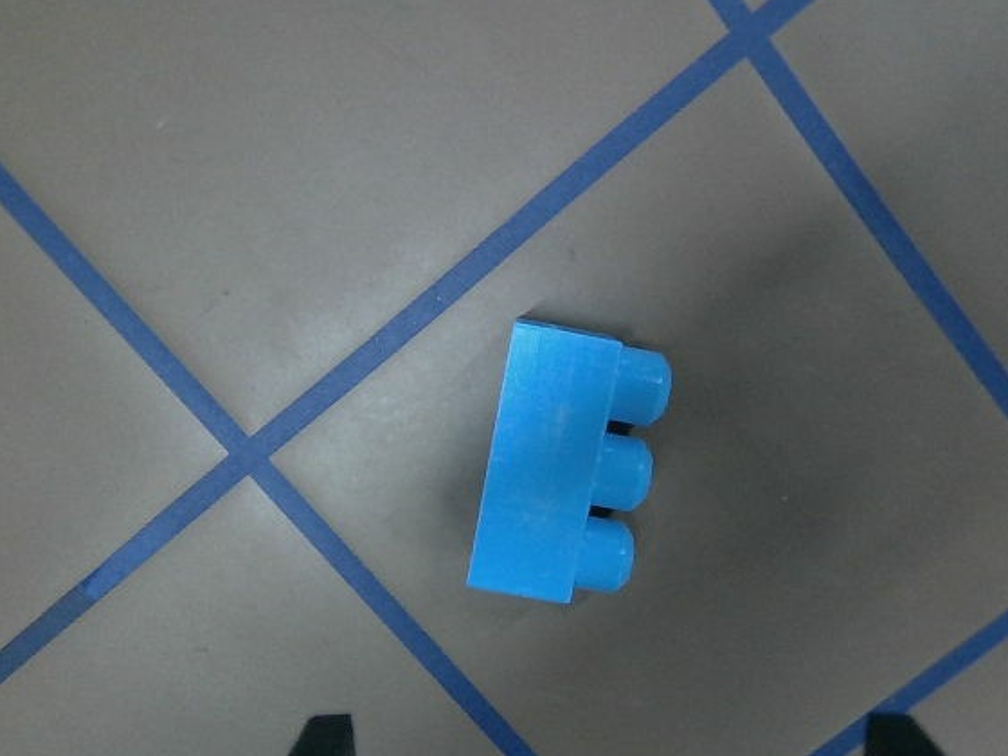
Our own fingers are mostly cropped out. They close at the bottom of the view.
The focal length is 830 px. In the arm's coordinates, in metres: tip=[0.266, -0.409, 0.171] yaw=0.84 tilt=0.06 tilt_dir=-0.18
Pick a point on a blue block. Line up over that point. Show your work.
Blue block: at (575, 380)
Spot straight below the gripper: (577, 533)
Offset right in the image ≈ 0.001 m
Offset up in the image ≈ 0.053 m
Image right, in the arm's axes = (cos(yaw), sin(yaw)) = (cos(0.84), sin(0.84)) = (0.667, 0.745)
Image up, in the arm's axes = (-sin(yaw), cos(yaw)) = (-0.745, 0.667)
Move = offset right · image right + offset up · image up = 0.001 · (0.667, 0.745) + 0.053 · (-0.745, 0.667) = (-0.039, 0.036) m
Goal = tip + move = (0.266, -0.409) + (-0.039, 0.036) = (0.227, -0.373) m
Length of the move = √((-0.039)² + 0.036²) = 0.053 m
Already lined up (within 0.02 m)? 0.053 ≥ 0.02, so no
